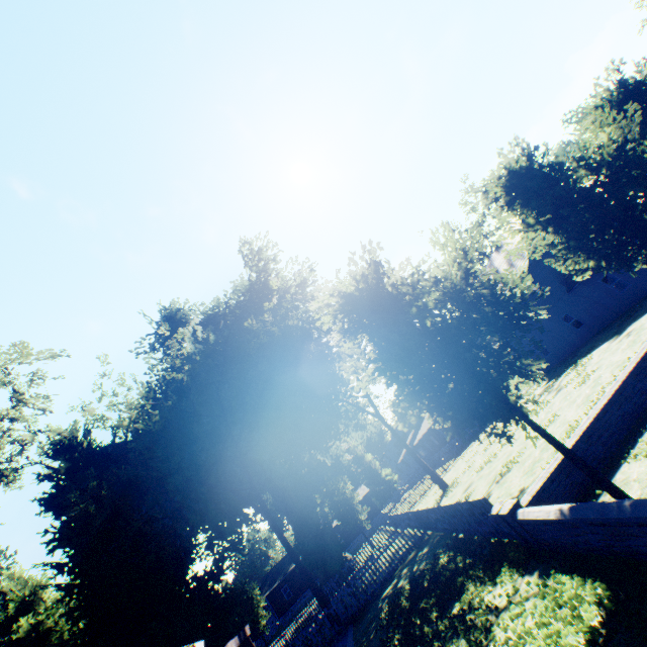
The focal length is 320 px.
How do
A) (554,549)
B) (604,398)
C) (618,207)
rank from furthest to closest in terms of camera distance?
(618,207)
(604,398)
(554,549)

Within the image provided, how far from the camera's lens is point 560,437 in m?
11.9

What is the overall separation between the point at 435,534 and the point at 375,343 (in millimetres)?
14039

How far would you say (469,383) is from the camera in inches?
283

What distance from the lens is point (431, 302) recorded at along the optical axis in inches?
260

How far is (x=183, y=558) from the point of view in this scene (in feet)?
82.5

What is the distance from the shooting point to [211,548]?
121 feet

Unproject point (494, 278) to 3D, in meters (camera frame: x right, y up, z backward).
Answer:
(4.03, 1.06, -7.60)

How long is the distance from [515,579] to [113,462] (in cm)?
3017

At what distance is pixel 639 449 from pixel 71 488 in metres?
34.8

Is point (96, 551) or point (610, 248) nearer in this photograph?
point (610, 248)

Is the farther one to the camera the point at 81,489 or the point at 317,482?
the point at 317,482

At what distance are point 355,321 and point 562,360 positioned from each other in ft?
95.2

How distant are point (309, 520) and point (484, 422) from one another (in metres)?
18.7

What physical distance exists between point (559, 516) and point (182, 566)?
28.9 meters

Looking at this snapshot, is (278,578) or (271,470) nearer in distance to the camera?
(271,470)

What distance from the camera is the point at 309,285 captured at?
36094 mm

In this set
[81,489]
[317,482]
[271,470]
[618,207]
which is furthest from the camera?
[317,482]

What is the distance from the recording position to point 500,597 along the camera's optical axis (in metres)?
7.04

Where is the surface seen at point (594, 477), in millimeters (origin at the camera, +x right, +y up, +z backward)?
(5129, -2913, -6113)

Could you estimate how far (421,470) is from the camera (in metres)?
60.1

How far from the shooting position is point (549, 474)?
783 cm

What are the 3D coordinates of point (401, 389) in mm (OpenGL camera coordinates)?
(1822, -1540, -7523)
